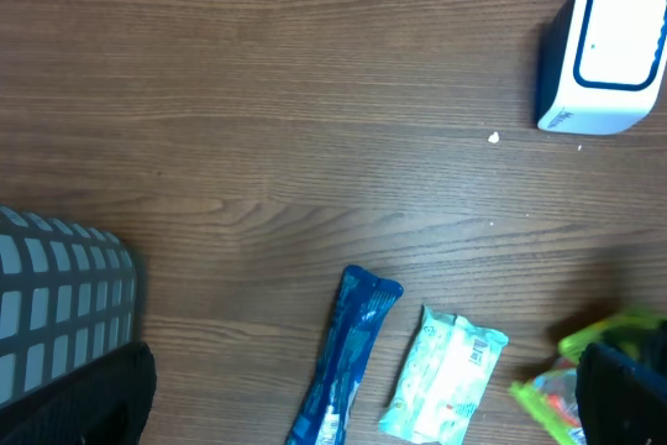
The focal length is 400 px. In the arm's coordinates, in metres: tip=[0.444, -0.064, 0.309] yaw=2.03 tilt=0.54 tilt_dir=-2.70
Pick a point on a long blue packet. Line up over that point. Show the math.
Long blue packet: at (371, 294)
Spot straight below the gripper: (354, 284)
Gap right in the picture ≈ 0.016 m
Gap up in the picture ≈ -0.009 m
Picture right, in the arm's axes = (cos(yaw), sin(yaw)) = (cos(2.03), sin(2.03)) = (-0.443, 0.896)
Picture up, in the arm's axes = (-sin(yaw), cos(yaw)) = (-0.896, -0.443)
Move = gap right × picture right + gap up × picture up = 0.016 × (-0.443, 0.896) + (-0.009) × (-0.896, -0.443) = (0.001, 0.018) m
Target = tip + move = (0.444, -0.064) + (0.001, 0.018) = (0.445, -0.046) m
Distance to move = √(0.001² + 0.018²) = 0.018 m
Lined up to begin with (within 0.02 m)? 0.018 < 0.02, so yes
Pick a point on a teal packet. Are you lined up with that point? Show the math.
Teal packet: at (455, 351)
Spot straight below the gripper: (354, 284)
Gap right in the picture ≈ 0.094 m
Gap up in the picture ≈ -0.060 m
Picture right, in the arm's axes = (cos(yaw), sin(yaw)) = (cos(2.03), sin(2.03)) = (-0.443, 0.896)
Picture up, in the arm's axes = (-sin(yaw), cos(yaw)) = (-0.896, -0.443)
Move = gap right × picture right + gap up × picture up = 0.094 × (-0.443, 0.896) + (-0.060) × (-0.896, -0.443) = (0.012, 0.111) m
Target = tip + move = (0.444, -0.064) + (0.012, 0.111) = (0.456, 0.047) m
Distance to move = √(0.012² + 0.111²) = 0.112 m
Lined up (within 0.02 m)? 0.112 ≥ 0.02, so no
